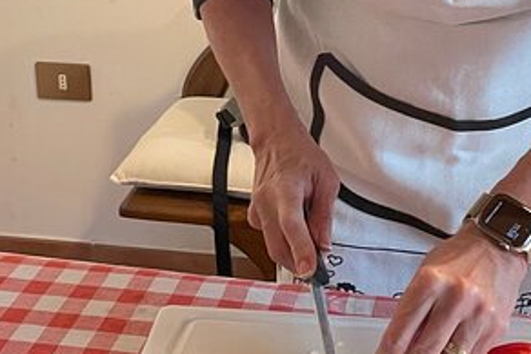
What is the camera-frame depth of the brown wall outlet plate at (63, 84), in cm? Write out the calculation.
Edge pixels: (35, 80), (92, 83)
Real span across the view ≈ 12.5 cm
Span in pixels = √((92 − 35)² + (83 − 80)²) = 57 px
Focal length ≈ 1140 px
Depth = focal length × real span ÷ span in pixels = 1140 × 12.5 ÷ 57 = 250.0 cm
